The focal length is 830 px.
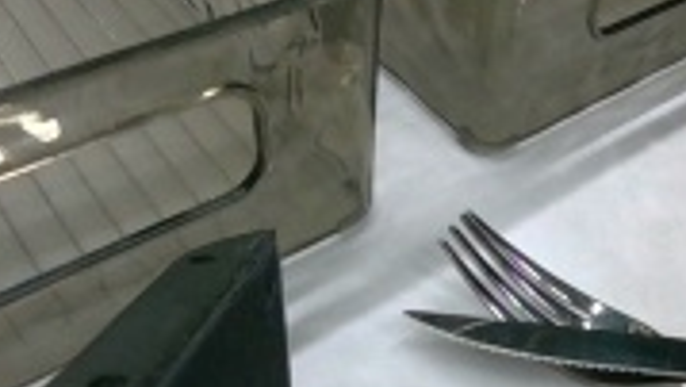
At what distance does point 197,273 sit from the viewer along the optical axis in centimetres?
9.1

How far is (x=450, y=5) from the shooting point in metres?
0.223

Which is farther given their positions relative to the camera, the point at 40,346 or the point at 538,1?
the point at 538,1

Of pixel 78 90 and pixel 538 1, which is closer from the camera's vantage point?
pixel 78 90

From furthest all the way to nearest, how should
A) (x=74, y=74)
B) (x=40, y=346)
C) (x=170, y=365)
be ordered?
(x=40, y=346)
(x=74, y=74)
(x=170, y=365)

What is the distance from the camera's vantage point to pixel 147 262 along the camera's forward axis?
0.613 ft

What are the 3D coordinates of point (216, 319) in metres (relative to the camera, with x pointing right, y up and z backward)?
(-0.011, -0.012, -0.082)

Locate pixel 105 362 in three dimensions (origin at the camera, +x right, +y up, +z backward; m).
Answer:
(-0.019, -0.014, -0.074)

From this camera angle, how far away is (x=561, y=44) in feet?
0.738

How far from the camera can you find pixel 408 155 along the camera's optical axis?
0.245m

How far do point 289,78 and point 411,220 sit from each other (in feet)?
0.222

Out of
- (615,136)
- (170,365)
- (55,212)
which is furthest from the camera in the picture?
(615,136)

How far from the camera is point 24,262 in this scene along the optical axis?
0.713 ft

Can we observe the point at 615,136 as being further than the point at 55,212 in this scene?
Yes

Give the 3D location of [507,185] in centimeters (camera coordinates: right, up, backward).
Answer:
(4.8, 0.2, -23.6)

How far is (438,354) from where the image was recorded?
0.199 metres

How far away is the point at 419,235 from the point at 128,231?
7.4cm

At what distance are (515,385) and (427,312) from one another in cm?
2.7

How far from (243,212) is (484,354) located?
66mm

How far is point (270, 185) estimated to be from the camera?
0.195 meters

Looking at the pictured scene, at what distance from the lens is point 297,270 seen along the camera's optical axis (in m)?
0.217

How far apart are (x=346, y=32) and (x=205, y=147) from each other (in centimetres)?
8.0

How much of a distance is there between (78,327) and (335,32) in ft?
0.271
